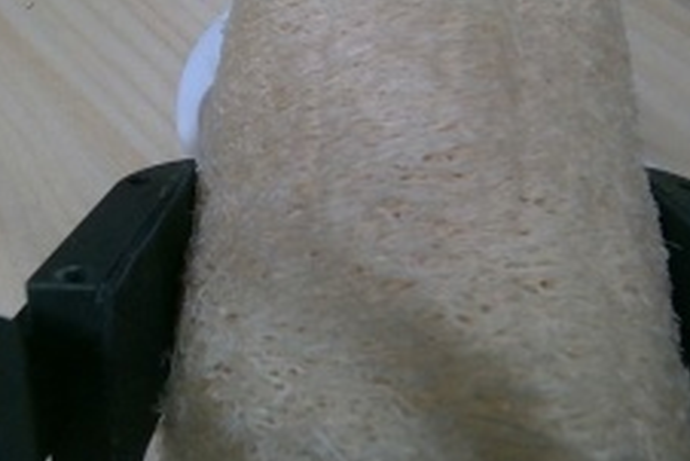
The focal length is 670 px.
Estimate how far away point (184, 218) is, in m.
0.083
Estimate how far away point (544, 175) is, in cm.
6.0
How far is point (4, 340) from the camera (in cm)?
6.3
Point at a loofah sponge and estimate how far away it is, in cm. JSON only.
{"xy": [432, 370], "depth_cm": 5.3}
